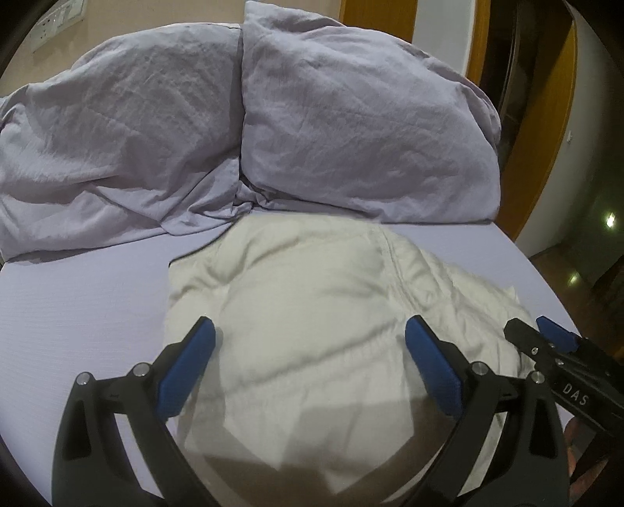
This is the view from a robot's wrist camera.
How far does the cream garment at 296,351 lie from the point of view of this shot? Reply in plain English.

The cream garment at 296,351 is at a depth of 10.6 cm.

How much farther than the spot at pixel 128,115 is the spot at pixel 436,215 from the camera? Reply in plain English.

The camera's distance to the spot at pixel 436,215 is greater than its distance to the spot at pixel 128,115 by 18.3 cm.

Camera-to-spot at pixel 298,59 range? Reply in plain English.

The range from the camera to the spot at pixel 298,59 is 23.7 cm.

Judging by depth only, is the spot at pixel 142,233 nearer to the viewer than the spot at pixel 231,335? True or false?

False

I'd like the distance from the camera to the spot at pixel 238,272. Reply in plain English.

Measured from the camera, the spot at pixel 238,272 is 14.4 cm away.

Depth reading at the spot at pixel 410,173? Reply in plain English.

The distance from the camera to the spot at pixel 410,173 is 34.0 cm.

